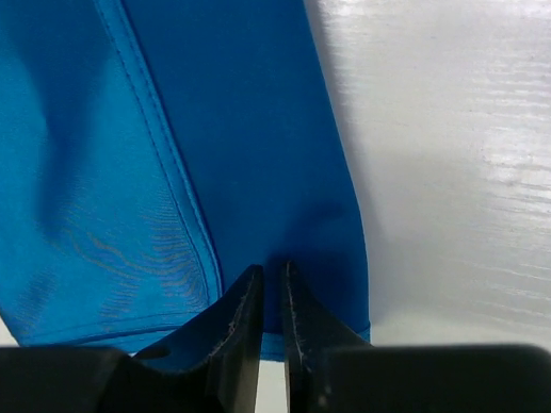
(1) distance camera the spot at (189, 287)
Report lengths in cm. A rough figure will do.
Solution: Roughly 18 centimeters
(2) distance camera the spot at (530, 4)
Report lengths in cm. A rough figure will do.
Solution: Roughly 11 centimeters
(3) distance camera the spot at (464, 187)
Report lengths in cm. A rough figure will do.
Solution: Roughly 13 centimeters
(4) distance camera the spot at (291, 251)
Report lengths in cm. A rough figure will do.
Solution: Roughly 16 centimeters
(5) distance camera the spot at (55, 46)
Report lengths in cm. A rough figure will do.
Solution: Roughly 16 centimeters
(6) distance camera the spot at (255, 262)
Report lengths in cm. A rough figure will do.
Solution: Roughly 16 centimeters
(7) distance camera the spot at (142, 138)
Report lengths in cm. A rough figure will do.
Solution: Roughly 16 centimeters
